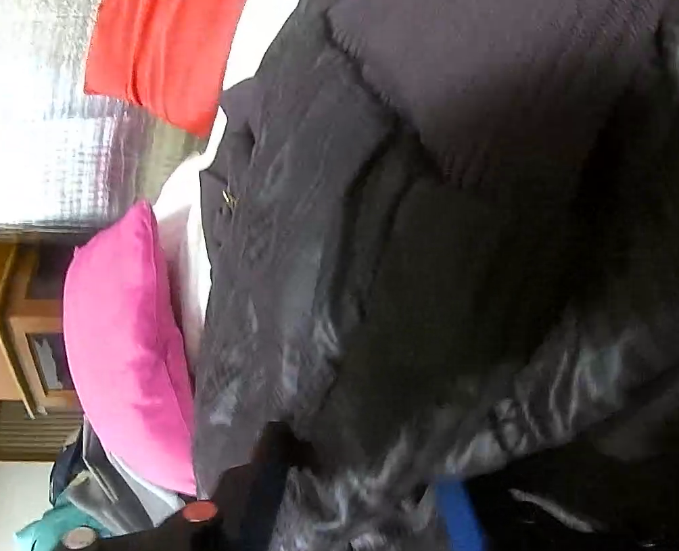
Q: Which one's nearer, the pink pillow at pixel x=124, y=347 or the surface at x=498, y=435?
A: The surface at x=498, y=435.
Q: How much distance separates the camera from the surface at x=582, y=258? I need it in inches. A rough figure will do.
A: 3 inches.
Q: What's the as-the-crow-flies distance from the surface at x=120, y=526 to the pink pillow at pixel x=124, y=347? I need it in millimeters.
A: 492 millimeters.
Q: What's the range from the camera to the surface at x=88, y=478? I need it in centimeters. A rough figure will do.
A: 71 centimeters.
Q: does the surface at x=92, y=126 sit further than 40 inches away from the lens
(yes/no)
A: No.
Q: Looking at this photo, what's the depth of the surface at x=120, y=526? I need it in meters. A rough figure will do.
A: 0.63 meters.
